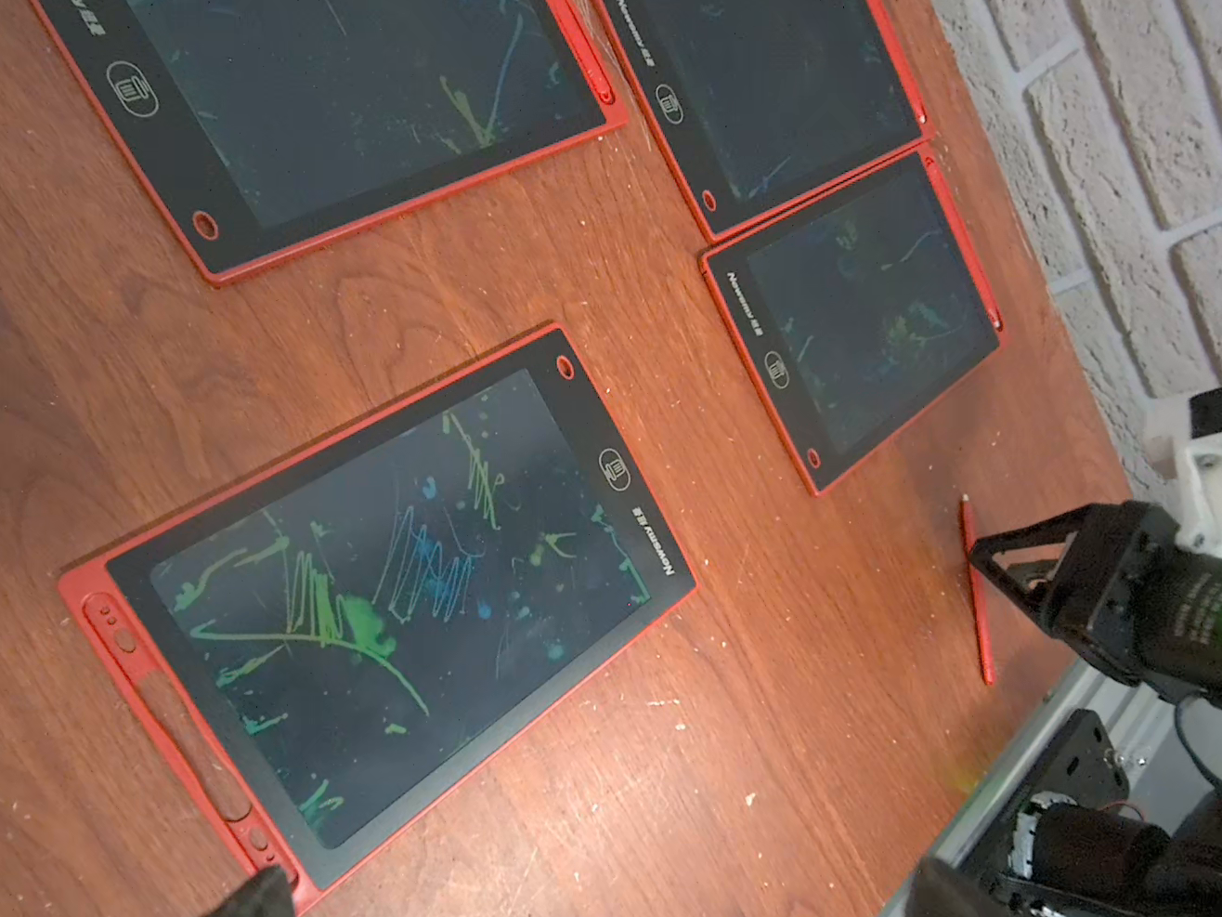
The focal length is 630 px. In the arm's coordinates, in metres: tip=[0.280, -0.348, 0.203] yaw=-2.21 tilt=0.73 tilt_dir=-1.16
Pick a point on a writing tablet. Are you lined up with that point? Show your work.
Writing tablet: pixel (351, 622)
Where the gripper would land if lowered straight down: (427, 718)
Gap right in the picture ≈ -0.032 m
Gap up in the picture ≈ 0.038 m
Picture right, in the arm's axes = (cos(yaw), sin(yaw)) = (cos(-2.21), sin(-2.21)) = (-0.597, -0.803)
Picture up, in the arm's axes = (-sin(yaw), cos(yaw)) = (0.803, -0.597)
Move = gap right × picture right + gap up × picture up = -0.032 × (-0.597, -0.803) + 0.038 × (0.803, -0.597) = (0.050, 0.003) m
Goal = tip + move = (0.280, -0.348) + (0.050, 0.003) = (0.330, -0.345) m
Length of the move = √(0.050² + 0.003²) = 0.050 m
Lined up (within 0.02 m)? 0.050 ≥ 0.02, so no
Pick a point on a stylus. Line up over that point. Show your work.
Stylus: pixel (982, 635)
Where the gripper would land if lowered straight down: (427, 718)
Gap right in the picture ≈ 0.346 m
Gap up in the picture ≈ 0.029 m
Picture right, in the arm's axes = (cos(yaw), sin(yaw)) = (cos(-2.21), sin(-2.21)) = (-0.597, -0.803)
Picture up, in the arm's axes = (-sin(yaw), cos(yaw)) = (0.803, -0.597)
Move = gap right × picture right + gap up × picture up = 0.346 × (-0.597, -0.803) + 0.029 × (0.803, -0.597) = (-0.183, -0.295) m
Goal = tip + move = (0.280, -0.348) + (-0.183, -0.295) = (0.097, -0.643) m
Length of the move = √((-0.183)² + (-0.295)²) = 0.347 m
Lined up before moving (within 0.02 m)? 0.347 ≥ 0.02, so no
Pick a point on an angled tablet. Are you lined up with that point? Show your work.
Angled tablet: pixel (852, 294)
Where the gripper would land if lowered straight down: (427, 718)
Gap right in the picture ≈ 0.243 m
Gap up in the picture ≈ 0.223 m
Picture right, in the arm's axes = (cos(yaw), sin(yaw)) = (cos(-2.21), sin(-2.21)) = (-0.597, -0.803)
Picture up, in the arm's axes = (-sin(yaw), cos(yaw)) = (0.803, -0.597)
Move = gap right × picture right + gap up × picture up = 0.243 × (-0.597, -0.803) + 0.223 × (0.803, -0.597) = (0.034, -0.328) m
Goal = tip + move = (0.280, -0.348) + (0.034, -0.328) = (0.314, -0.676) m
Length of the move = √(0.034² + (-0.328)²) = 0.330 m
Lined up (within 0.02 m)? 0.330 ≥ 0.02, so no
